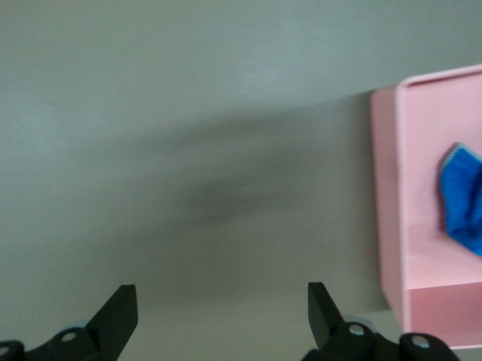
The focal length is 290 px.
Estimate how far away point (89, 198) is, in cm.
43.4
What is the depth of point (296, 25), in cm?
34.8
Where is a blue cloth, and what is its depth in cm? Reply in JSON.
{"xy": [461, 173], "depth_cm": 37.0}
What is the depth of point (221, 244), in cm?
44.1
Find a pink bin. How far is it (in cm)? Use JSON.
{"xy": [427, 113], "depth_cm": 36.5}
